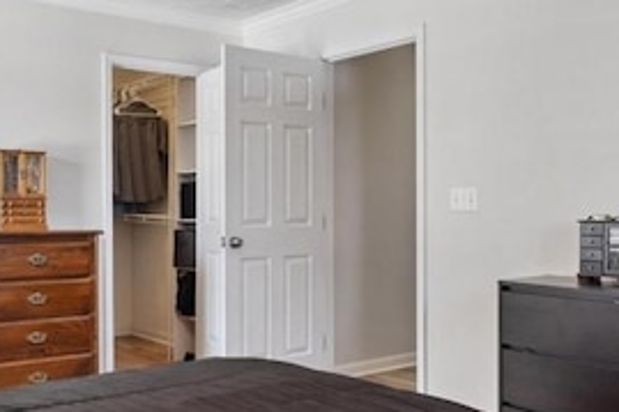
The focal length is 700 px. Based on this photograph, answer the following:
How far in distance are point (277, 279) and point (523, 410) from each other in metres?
1.77

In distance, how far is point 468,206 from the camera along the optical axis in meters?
3.80

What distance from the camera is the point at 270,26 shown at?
4.95 m

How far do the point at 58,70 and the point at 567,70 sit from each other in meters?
2.81

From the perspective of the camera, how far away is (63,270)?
3592 millimetres

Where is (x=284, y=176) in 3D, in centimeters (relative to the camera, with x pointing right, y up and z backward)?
(-18, 19, -444)

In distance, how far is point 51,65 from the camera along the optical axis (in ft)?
13.5

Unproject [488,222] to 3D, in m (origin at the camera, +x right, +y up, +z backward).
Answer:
(0.89, -0.08, -3.71)

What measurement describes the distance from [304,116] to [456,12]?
1152mm

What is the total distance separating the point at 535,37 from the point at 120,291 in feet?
13.8

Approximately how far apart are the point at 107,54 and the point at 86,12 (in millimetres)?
279

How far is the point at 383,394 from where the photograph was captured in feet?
5.80

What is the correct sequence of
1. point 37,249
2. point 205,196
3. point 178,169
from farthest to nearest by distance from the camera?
point 178,169
point 205,196
point 37,249

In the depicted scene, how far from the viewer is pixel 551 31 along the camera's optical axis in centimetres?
349

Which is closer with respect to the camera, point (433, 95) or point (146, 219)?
point (433, 95)

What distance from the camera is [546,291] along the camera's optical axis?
296 cm

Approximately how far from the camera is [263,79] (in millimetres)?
4310

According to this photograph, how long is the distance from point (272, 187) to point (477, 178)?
4.10 ft

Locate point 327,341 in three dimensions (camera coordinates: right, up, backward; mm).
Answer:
(101, -903, -4702)

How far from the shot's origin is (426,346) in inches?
155

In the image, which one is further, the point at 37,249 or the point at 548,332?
the point at 37,249

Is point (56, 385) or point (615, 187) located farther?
point (615, 187)

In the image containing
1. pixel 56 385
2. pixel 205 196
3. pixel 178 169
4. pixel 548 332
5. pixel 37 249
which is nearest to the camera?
pixel 56 385
